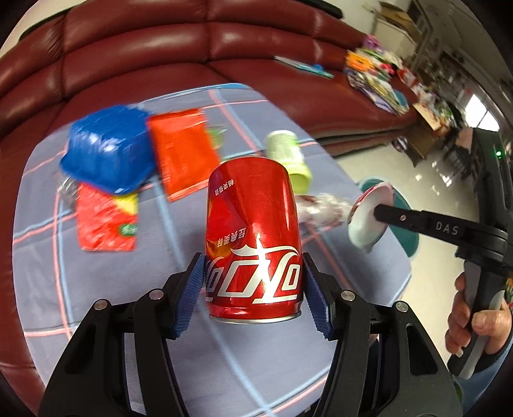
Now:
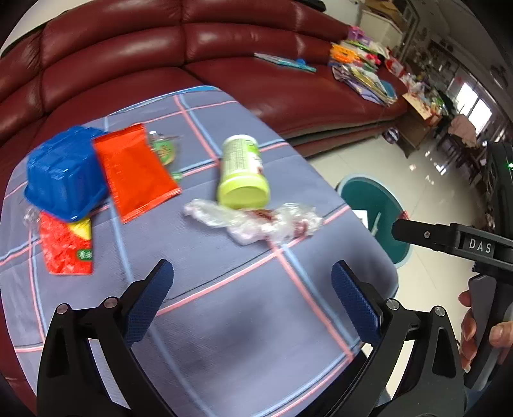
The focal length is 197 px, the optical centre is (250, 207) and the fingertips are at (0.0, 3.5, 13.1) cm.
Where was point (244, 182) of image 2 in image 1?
[292, 169]
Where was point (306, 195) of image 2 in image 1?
[336, 188]
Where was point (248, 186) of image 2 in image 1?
[295, 173]
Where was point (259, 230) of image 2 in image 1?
[305, 212]
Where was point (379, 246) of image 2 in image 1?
[396, 240]
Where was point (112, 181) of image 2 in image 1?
[165, 159]
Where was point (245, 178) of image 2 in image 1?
[292, 166]
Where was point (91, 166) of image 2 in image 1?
[143, 143]
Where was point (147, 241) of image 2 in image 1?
[196, 220]
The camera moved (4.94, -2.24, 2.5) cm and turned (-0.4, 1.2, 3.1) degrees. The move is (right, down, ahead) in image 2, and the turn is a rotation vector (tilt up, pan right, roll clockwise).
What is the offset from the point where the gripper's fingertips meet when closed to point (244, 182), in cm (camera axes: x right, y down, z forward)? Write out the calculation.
Match in image 1: (292, 169)
Lens distortion: small
Corrected for the turn = (292, 169) rotated by (0.4, -1.2, -3.1) degrees = (286, 166)
Shift in x = 286 - 244 = 42 px
Pixels from centre = 286 - 250 = 36 px
Depth = (focal length * move right - pixels from centre * move ahead) / shift = (197 * 4.94 - 36 * 2.5) / 42 = (973.18 - 90) / 42 = 883.18 / 42 = 21.0 cm
Right of the camera = (x - centre x) * depth / focal length = (244 - 250) * 21.0 / 197 = -0.6 cm
Down from the camera = (y - centre y) * depth / focal length = (182 - 207) * 21.0 / 197 = -2.7 cm
Offset = (right, down, depth) - fingertips = (-0.6, -2.7, 21.0) - (0.0, 3.5, 13.1) = (-0.6, -6.2, 7.9) cm
Would closing now pinch that exact spot? no
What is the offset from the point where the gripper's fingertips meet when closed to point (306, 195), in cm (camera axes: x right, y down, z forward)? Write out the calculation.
Match in image 1: (336, 188)
Lens distortion: too large to triangulate
Depth by eye ≈ 27.5 cm
Right of the camera = (x - centre x) * depth / focal length = (306 - 250) * 27.5 / 197 = 7.8 cm
Down from the camera = (y - centre y) * depth / focal length = (195 - 207) * 27.5 / 197 = -1.7 cm
Offset = (right, down, depth) - fingertips = (7.8, -1.7, 27.5) - (0.0, 3.5, 13.1) = (7.8, -5.2, 14.4) cm
Would closing now pinch that exact spot? no
